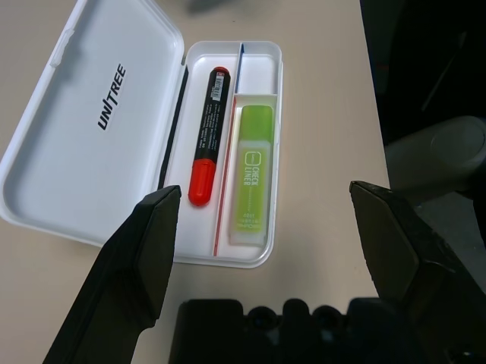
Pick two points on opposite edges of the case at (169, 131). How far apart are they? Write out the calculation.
True span ≈ 15.7 cm
Edge pixels: (28, 103), (278, 153)
Span in the image = √((278 - 28)² + (153 - 103)²) = 255 px
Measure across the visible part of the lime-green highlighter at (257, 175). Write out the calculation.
True span ≈ 2.5 cm
Edge pixels: (236, 174), (270, 176)
Span in the image = √((270 - 236)² + (176 - 174)²) = 34 px
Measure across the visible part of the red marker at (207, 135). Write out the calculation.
True span ≈ 1.6 cm
Edge pixels: (199, 134), (220, 138)
Span in the image = √((220 - 199)² + (138 - 134)²) = 21 px
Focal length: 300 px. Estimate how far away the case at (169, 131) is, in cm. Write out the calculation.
Depth = focal length × true span / span in the image = 300 × 15.7 / 255 = 18.5 cm
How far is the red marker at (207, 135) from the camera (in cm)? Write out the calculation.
Depth = focal length × true span / span in the image = 300 × 1.6 / 21 = 22.9 cm
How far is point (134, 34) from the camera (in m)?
0.225
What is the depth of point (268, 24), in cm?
29.8
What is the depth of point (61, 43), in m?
0.171
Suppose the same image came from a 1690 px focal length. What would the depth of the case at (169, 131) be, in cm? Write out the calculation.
Depth = focal length × true span / span in the image = 1690 × 15.7 / 255 = 104.1 cm
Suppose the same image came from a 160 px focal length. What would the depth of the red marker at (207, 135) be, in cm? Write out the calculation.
Depth = focal length × true span / span in the image = 160 × 1.6 / 21 = 12.2 cm
